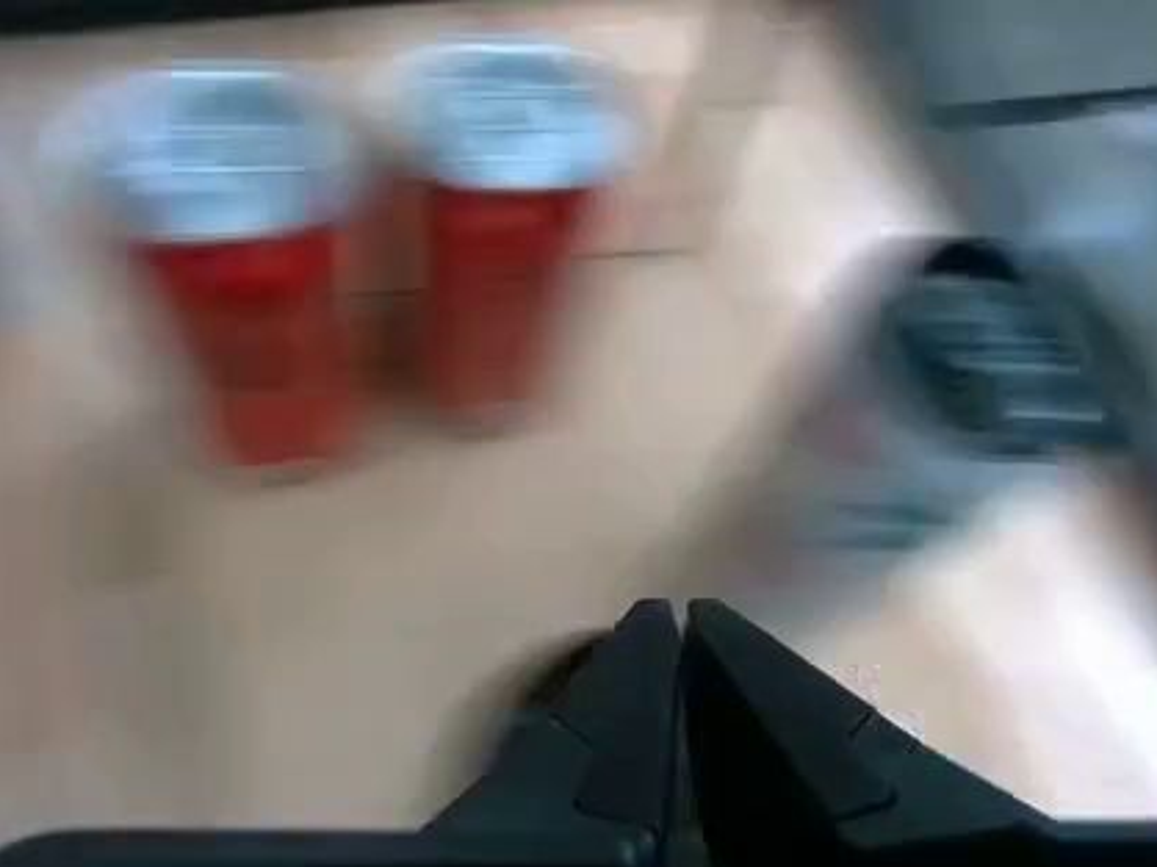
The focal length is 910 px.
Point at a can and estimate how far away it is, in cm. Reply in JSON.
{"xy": [231, 164], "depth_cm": 20.1}
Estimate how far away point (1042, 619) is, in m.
0.389
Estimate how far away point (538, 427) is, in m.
0.328
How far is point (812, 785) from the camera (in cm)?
6.4
